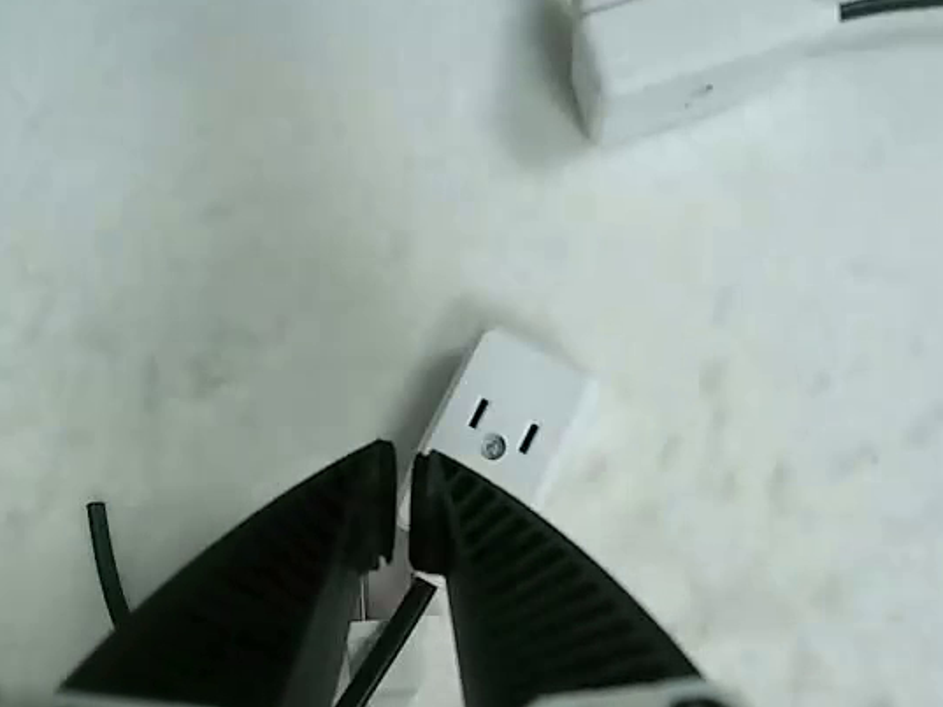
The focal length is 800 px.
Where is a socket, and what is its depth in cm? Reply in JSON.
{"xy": [506, 421], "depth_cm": 18.5}
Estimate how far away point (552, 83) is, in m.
0.204
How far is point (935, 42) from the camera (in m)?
0.186
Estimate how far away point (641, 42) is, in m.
0.169
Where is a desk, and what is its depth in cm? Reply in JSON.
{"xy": [136, 158], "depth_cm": 23.0}
